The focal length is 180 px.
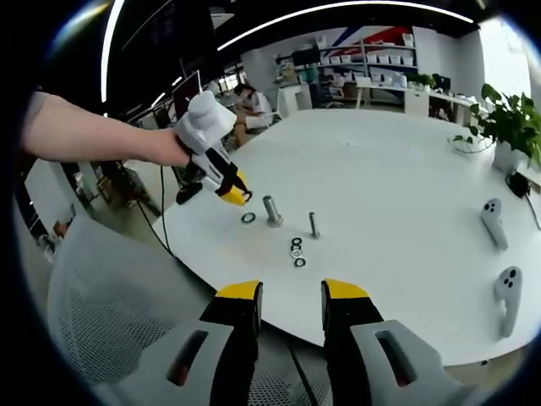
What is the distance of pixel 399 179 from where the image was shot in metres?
0.389

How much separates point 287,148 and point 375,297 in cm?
58.9

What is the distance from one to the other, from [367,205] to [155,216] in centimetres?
278.5

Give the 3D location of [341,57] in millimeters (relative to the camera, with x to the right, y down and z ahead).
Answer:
(1634, -4155, 3592)

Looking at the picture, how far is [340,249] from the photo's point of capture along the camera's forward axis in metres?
0.293

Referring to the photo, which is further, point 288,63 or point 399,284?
point 288,63

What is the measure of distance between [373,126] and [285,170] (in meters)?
0.503

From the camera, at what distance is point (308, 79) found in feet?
11.440

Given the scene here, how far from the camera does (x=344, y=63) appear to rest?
3.664 meters

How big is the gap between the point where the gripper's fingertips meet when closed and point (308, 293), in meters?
0.146

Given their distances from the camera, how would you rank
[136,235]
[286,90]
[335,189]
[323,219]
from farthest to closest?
1. [286,90]
2. [136,235]
3. [335,189]
4. [323,219]

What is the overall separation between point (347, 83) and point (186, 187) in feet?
15.776

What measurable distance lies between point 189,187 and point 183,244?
264 mm

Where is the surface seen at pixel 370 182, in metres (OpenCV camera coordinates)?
(0.215, -0.054, 0.408)

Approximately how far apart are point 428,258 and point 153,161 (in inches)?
18.92

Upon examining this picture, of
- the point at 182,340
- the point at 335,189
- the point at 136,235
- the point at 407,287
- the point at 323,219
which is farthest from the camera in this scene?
the point at 136,235

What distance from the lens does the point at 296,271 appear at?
0.927 ft

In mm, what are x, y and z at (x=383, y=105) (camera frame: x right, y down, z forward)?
(2438, -2426, 3420)

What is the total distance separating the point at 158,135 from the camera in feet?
0.685

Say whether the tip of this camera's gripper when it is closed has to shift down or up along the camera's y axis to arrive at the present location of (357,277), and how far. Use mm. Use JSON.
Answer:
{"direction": "down", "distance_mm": 59}

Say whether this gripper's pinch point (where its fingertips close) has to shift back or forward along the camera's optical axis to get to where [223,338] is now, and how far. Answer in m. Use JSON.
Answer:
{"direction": "back", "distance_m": 0.077}

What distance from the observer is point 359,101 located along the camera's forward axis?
2516mm

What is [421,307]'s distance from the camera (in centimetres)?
17.0

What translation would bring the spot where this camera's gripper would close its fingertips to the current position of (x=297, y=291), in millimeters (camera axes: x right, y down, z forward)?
(10, 80, 126)

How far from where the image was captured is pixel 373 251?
0.888ft

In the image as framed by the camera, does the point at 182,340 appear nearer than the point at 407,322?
Yes

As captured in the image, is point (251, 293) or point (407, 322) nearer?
point (251, 293)
